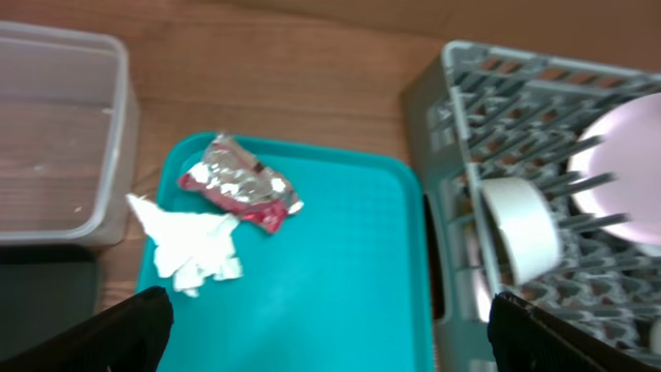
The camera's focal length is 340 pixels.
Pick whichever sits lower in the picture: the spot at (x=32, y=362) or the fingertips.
The spot at (x=32, y=362)
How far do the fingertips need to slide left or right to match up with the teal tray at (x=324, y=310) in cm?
left: 0.7
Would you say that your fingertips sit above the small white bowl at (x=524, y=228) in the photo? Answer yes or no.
No
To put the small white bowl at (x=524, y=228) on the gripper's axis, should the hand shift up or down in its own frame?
down
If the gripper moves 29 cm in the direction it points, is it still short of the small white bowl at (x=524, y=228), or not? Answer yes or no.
No
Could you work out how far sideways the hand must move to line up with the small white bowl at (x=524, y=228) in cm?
right: 17.7
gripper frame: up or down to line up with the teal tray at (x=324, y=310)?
down
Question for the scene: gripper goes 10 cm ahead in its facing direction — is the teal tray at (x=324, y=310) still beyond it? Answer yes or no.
Yes
